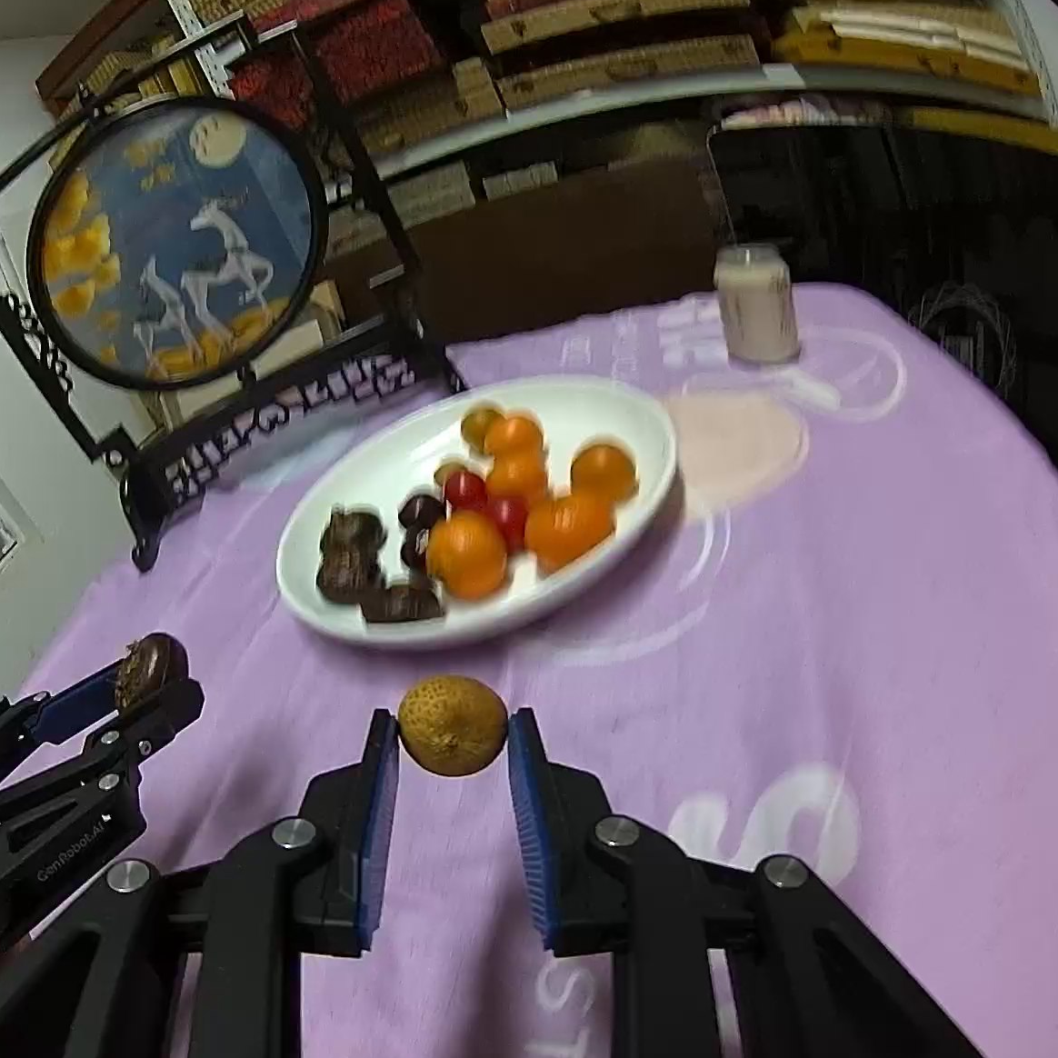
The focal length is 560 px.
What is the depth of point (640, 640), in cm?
24.2
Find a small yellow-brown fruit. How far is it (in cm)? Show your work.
Location: (452, 724)
Edge pixels: (452, 674), (452, 778)
Size in pixels = 778 − 674 = 104 px
Physical size ≈ 2.4 cm
Depth = focal length × physical size ÷ size in pixels = 560 × 2.4 ÷ 104 = 12.9 cm
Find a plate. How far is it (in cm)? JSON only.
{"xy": [633, 420], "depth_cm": 33.4}
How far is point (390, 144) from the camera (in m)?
0.887
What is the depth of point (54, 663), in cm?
45.6
